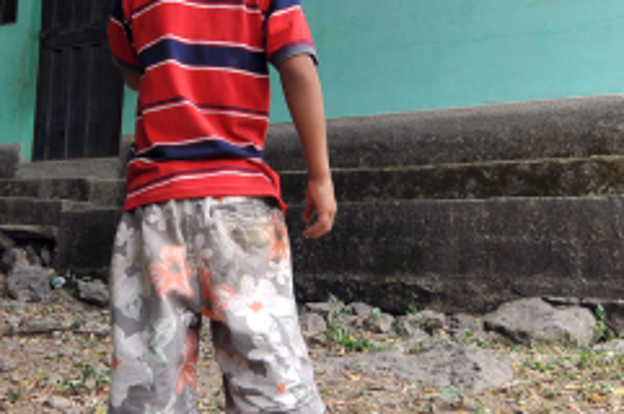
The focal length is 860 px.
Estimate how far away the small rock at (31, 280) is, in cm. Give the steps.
Endpoints: (5, 282), (51, 282)
Real size ≈ 33.3 cm
Size in the image = 51 - 5 = 46 px
Depth = focal length · real size / size in the image = 860 · 33.3 / 46 = 622.6 cm
